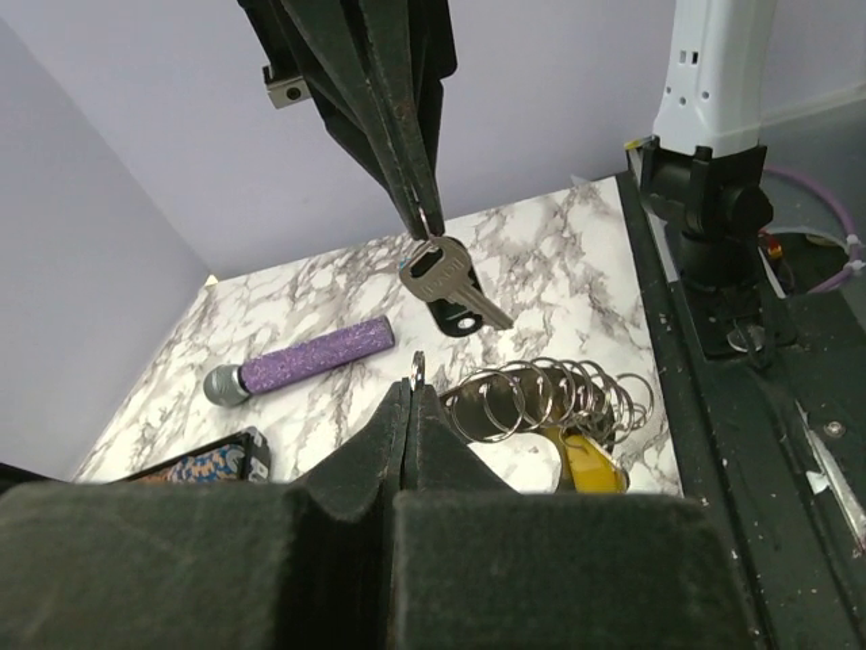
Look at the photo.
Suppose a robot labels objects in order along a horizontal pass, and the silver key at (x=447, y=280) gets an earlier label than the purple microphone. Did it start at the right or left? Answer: right
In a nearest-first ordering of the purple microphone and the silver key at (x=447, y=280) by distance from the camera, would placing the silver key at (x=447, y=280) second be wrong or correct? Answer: wrong
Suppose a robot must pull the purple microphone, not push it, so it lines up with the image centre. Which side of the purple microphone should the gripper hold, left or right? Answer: right
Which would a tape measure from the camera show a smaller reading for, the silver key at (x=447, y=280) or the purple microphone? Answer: the silver key
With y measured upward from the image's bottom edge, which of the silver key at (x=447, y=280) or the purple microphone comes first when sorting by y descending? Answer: the silver key
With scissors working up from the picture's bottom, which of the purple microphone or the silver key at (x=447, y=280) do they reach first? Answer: the purple microphone
